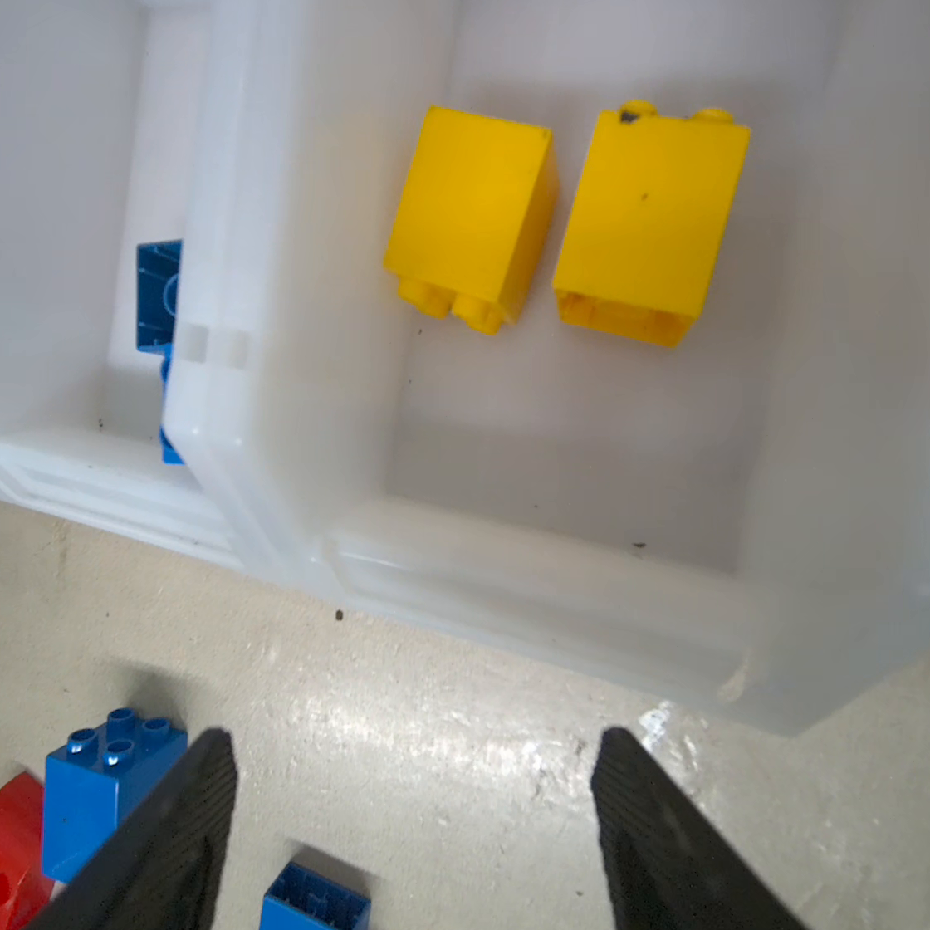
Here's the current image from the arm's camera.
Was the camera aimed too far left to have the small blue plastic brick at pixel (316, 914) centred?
no
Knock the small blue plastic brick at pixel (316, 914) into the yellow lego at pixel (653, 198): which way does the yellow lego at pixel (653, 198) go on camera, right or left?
right
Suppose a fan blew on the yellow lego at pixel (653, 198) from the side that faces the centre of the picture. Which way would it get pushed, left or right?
right
